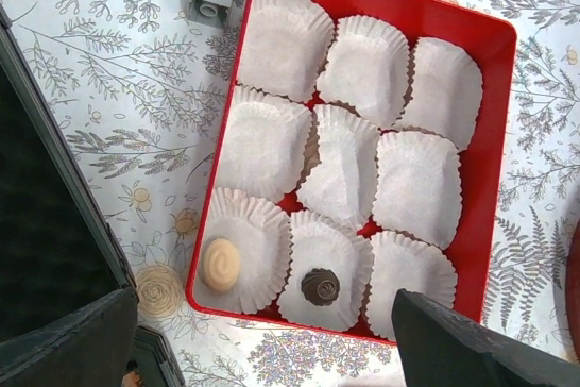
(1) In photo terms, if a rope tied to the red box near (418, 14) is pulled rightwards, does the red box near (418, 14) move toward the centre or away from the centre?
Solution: away from the centre
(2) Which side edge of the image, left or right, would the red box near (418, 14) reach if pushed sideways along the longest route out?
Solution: left
